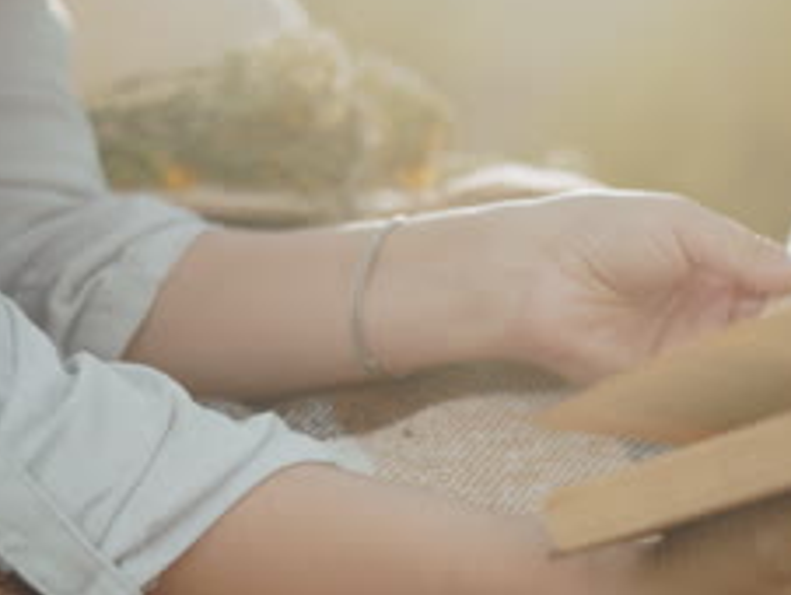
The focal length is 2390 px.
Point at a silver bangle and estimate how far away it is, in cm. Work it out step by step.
Position in the image: (358, 302)
Opposite edges: (365, 372), (376, 229)
Apparent span = sqrt((376 - 365)^2 + (372 - 229)^2) = 143 px
True span ≈ 4.8 cm
Depth = focal length * true span / apparent span = 2390 * 4.8 / 143 = 80.2 cm
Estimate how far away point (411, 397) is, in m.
0.804
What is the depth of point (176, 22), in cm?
100.7
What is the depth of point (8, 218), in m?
0.835
